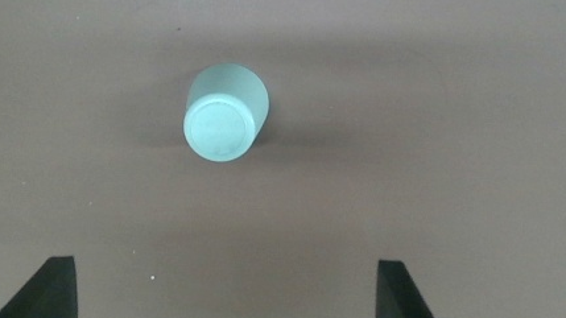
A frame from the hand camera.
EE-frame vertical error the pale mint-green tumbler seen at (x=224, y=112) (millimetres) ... up 12
